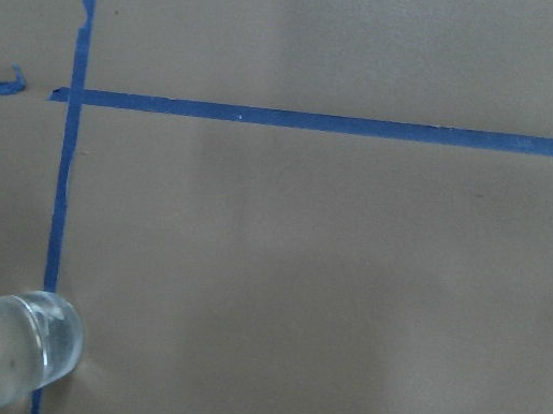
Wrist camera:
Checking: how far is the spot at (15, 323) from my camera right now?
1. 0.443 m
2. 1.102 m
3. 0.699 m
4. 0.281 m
4
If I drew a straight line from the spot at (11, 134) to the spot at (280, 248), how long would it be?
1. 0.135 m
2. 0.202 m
2
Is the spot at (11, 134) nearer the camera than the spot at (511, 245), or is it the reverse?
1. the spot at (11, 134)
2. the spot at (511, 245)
2
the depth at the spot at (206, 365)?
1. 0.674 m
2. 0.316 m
2
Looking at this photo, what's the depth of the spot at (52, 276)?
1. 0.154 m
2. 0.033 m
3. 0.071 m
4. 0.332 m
4
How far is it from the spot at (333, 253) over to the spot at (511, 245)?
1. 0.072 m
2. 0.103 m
2
